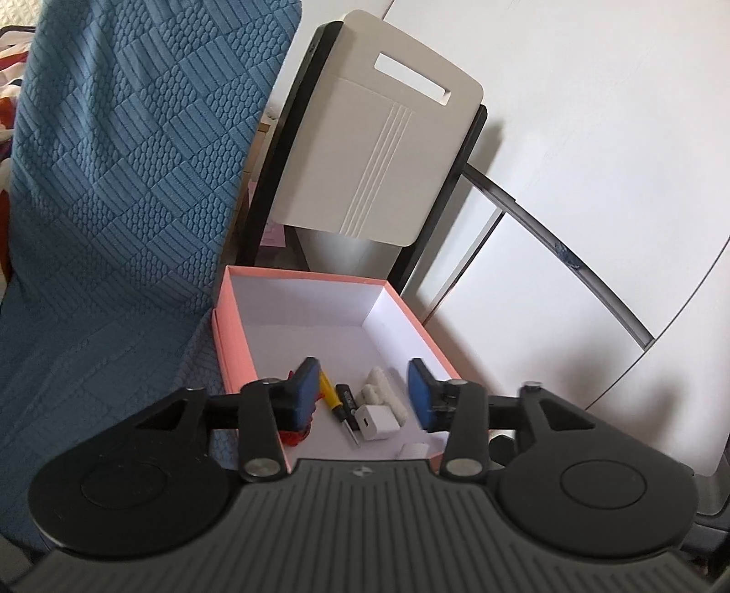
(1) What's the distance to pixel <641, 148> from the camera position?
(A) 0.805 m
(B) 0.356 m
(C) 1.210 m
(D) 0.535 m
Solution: (B) 0.356 m
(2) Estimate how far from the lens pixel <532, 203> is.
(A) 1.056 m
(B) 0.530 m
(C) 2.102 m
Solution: (B) 0.530 m
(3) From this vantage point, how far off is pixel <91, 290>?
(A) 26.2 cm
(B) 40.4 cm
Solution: (B) 40.4 cm
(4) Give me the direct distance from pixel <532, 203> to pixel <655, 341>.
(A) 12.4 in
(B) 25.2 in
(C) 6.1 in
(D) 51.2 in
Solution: (A) 12.4 in
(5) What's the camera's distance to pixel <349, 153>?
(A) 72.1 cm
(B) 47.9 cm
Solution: (B) 47.9 cm
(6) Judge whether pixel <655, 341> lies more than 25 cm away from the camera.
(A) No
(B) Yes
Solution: (B) Yes
